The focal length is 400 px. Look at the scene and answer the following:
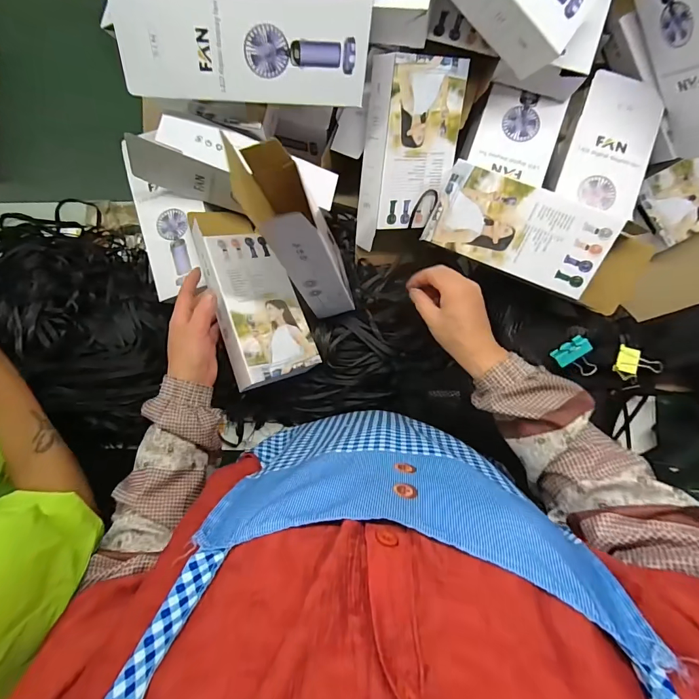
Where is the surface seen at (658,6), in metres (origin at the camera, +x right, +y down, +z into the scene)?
(0.338, -0.382, 0.440)

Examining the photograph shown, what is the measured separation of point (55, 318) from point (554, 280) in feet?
2.037

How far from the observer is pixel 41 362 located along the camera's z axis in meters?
0.471

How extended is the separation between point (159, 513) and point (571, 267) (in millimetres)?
507

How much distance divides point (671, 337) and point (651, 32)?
1.251 ft

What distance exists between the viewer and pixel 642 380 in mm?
598

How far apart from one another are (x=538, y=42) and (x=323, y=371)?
16.68 inches

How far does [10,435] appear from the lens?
346mm

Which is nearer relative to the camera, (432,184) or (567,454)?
(567,454)

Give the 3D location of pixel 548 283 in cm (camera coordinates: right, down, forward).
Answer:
(22.3, -8.0, 47.3)

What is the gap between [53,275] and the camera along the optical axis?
1.691 feet

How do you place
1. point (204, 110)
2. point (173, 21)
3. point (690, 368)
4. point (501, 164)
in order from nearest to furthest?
1. point (173, 21)
2. point (204, 110)
3. point (501, 164)
4. point (690, 368)

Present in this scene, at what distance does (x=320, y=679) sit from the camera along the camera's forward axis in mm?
178

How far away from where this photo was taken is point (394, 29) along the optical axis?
0.417m

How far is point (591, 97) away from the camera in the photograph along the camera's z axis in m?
0.500

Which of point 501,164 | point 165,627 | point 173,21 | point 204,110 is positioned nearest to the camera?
point 165,627

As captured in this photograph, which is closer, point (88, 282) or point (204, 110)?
point (204, 110)

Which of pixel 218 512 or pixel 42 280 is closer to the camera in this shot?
pixel 218 512

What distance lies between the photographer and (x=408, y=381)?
548mm

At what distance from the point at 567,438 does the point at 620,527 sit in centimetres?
7.2

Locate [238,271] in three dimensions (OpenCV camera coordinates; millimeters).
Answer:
(-141, -100, 473)

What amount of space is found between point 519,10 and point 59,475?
64.1cm

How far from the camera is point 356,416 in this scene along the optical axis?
48.6cm
